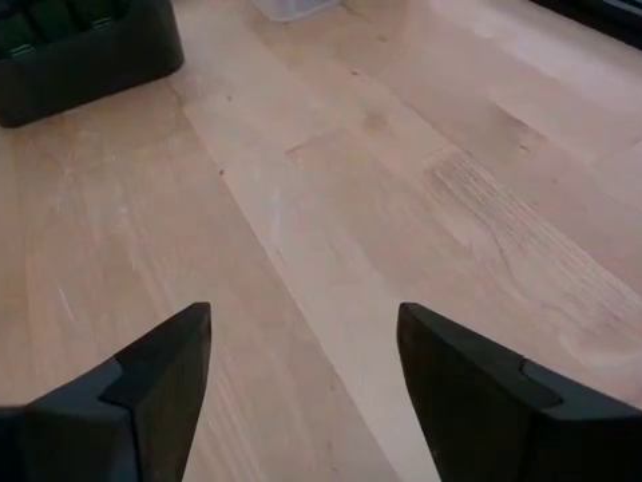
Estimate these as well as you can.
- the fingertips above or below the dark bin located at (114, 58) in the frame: Below.
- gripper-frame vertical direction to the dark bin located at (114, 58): Up.
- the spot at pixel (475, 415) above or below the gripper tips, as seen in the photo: Below.
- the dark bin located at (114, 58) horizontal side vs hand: Left.
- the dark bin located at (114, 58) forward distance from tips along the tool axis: 29.3 centimetres.
